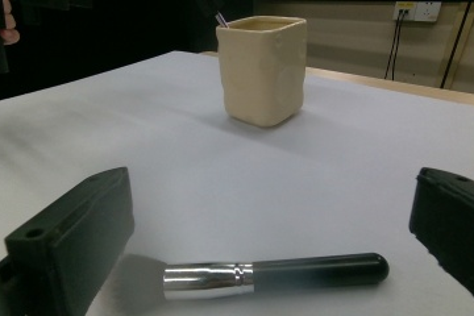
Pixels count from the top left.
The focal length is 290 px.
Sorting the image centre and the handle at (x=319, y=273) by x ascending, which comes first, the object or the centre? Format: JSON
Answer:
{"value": "the centre"}
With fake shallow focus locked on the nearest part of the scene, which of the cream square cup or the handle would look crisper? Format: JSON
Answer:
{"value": "the handle"}
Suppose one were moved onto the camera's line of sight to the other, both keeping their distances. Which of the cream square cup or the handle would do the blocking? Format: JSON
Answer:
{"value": "the handle"}
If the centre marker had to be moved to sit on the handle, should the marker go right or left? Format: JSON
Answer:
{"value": "right"}
